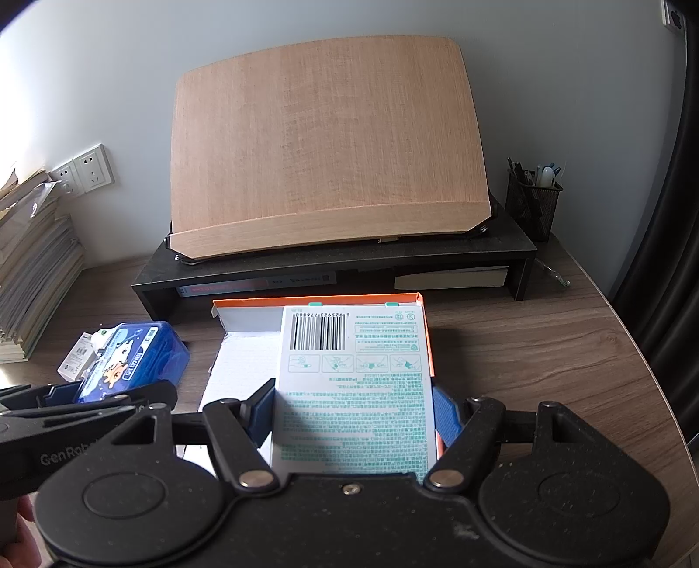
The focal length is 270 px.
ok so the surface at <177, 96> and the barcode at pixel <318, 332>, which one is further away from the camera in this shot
the surface at <177, 96>
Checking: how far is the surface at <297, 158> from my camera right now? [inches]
11.5 inches
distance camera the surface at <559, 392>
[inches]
8.3 inches
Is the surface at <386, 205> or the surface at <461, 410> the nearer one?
the surface at <461, 410>
